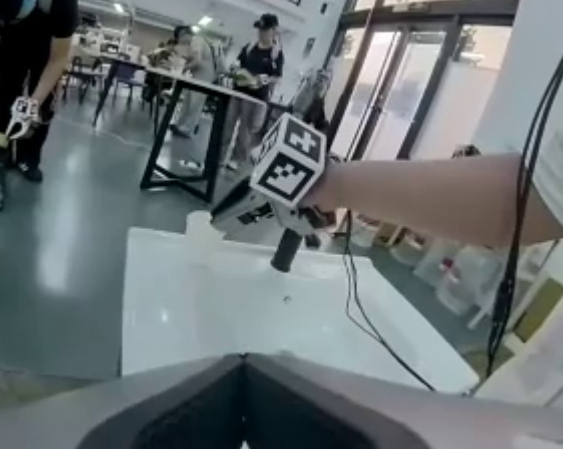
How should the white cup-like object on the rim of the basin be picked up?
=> Gently, gripping it by its sides
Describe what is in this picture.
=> An arm with a device covered in black-and-white square markers reaches over a white sink, while people stand around a tall table in the room behind.
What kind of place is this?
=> An indoor workspace with tables and glass doors
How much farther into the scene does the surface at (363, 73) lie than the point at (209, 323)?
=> 3.72 metres
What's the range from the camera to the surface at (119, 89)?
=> 4.18 metres
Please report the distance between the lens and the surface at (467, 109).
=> 2.79 metres
